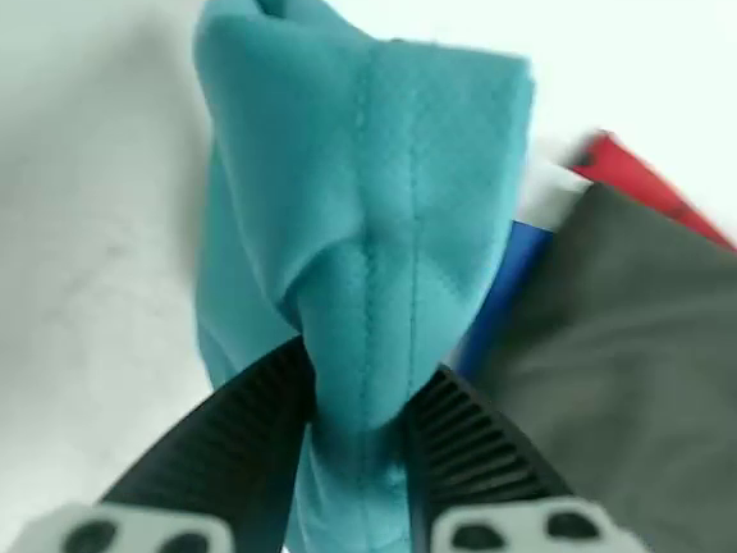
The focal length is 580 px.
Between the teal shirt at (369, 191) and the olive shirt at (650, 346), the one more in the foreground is the teal shirt.
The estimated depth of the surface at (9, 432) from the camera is 24.4 centimeters.
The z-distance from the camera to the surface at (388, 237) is 9.7 centimeters.
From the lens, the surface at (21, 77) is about 23.3 centimeters away.
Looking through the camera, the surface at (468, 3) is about 26.1 centimeters away.
